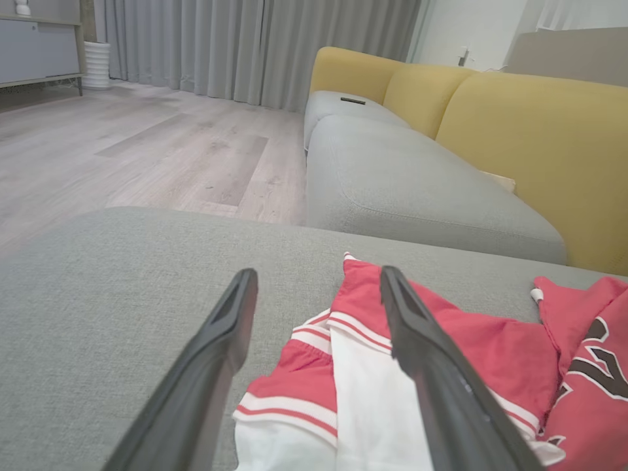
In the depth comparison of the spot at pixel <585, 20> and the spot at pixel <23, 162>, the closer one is the spot at pixel <23, 162>.
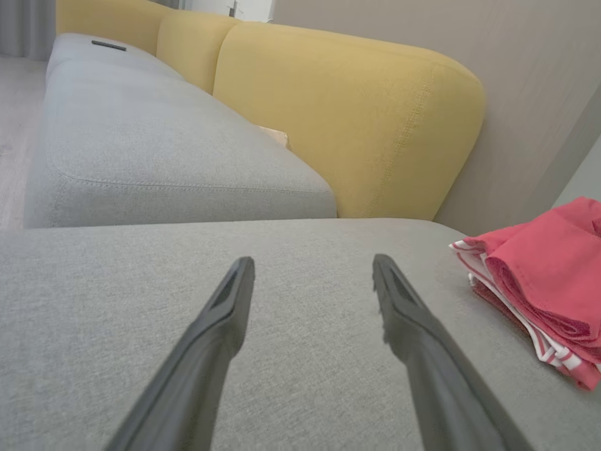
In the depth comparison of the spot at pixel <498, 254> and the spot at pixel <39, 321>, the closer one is the spot at pixel <39, 321>.
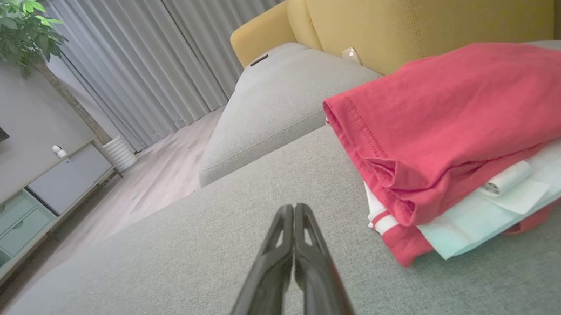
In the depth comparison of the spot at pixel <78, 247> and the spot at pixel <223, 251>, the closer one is the spot at pixel <223, 251>.
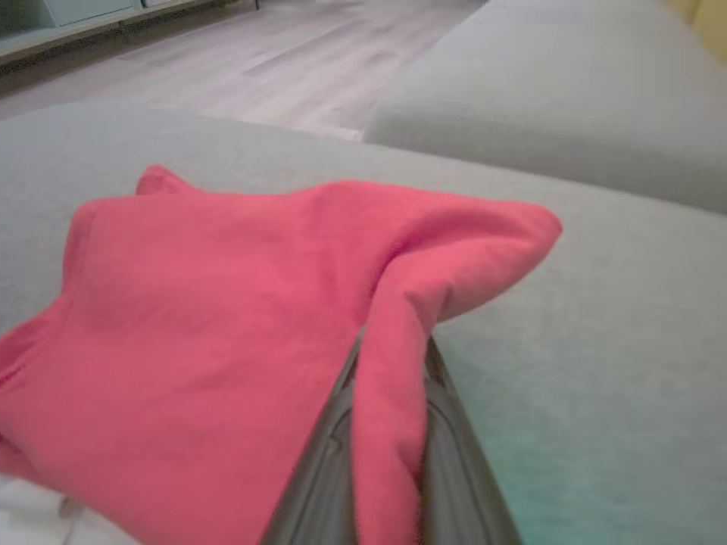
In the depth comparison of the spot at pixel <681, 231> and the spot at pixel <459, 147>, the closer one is the spot at pixel <681, 231>.
